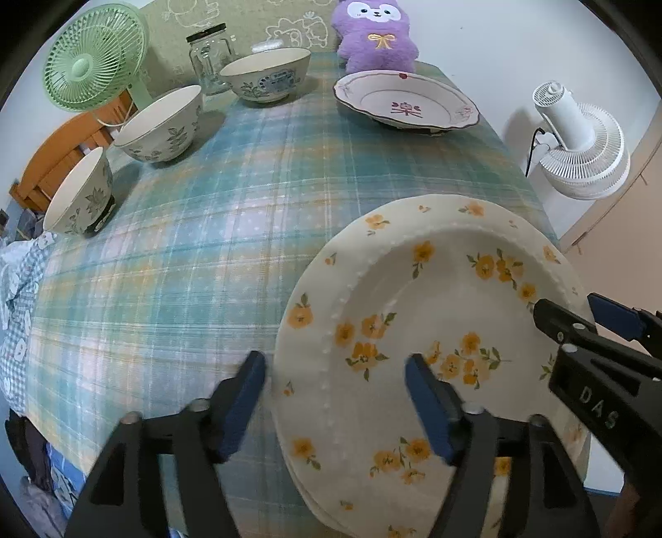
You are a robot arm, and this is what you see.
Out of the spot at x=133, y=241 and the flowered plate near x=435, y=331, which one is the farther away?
the spot at x=133, y=241
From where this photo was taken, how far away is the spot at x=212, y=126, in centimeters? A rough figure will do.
~27 cm
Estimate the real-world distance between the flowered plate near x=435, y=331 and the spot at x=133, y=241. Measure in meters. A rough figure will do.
~0.28 m
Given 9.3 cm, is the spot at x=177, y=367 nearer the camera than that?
no
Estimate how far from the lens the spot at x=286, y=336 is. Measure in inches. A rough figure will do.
~5 in
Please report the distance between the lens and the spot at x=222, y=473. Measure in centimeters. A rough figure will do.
~12 cm
